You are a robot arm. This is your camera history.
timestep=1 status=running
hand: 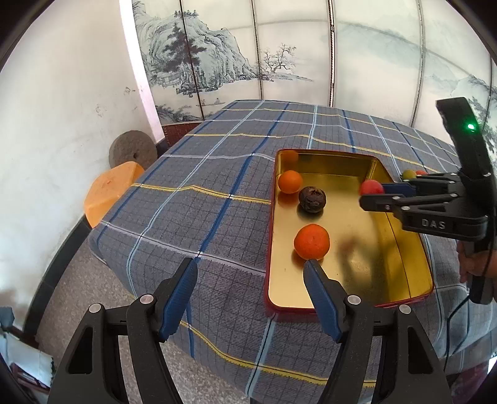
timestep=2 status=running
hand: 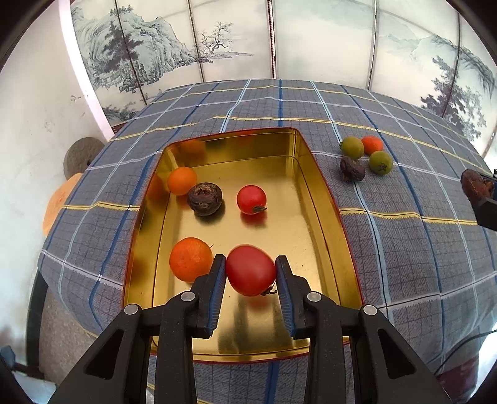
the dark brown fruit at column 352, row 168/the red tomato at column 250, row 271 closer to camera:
the red tomato
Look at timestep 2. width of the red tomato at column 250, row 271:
0.03 metres
